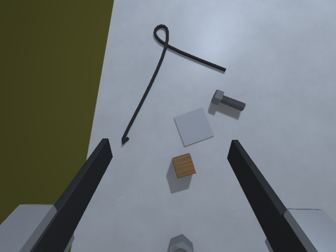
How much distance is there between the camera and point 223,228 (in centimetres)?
24.8

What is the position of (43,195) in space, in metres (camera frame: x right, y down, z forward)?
(-0.776, 0.434, 0.886)

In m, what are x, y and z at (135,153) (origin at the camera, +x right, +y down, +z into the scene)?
(-0.062, 0.054, 0.274)

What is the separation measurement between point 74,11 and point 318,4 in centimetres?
138.6

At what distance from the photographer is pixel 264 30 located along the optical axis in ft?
0.958

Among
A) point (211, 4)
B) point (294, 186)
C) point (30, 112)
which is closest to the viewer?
point (294, 186)

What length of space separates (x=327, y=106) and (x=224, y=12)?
0.272 meters

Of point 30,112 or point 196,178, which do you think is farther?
point 30,112

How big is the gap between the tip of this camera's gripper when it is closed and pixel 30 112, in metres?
1.262

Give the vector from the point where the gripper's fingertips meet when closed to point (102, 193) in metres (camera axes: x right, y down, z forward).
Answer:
(-0.125, 0.108, 0.147)

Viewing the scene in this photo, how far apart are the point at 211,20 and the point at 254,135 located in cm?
25.5

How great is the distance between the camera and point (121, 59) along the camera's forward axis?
302 mm

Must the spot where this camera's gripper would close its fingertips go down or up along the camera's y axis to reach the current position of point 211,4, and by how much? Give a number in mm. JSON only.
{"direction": "up", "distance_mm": 281}

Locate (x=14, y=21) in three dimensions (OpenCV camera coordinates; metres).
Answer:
(-1.153, -0.779, 1.070)

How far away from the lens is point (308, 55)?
11.03 inches

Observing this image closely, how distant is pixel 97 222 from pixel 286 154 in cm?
36.5

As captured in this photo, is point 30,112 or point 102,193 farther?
point 30,112

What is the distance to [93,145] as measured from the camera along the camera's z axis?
28.1 centimetres

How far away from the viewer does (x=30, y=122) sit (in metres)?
0.956

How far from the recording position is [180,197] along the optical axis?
0.849 feet

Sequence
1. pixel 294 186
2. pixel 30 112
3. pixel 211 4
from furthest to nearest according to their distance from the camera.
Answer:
pixel 30 112, pixel 211 4, pixel 294 186

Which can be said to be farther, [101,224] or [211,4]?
[211,4]

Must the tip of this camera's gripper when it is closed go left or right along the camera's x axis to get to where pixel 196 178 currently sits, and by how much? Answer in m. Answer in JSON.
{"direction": "right", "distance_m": 0.051}

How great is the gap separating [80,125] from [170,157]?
881mm

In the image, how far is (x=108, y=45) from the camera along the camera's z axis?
30.8 centimetres

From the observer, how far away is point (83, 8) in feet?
3.446

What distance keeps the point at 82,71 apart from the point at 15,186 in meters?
0.853
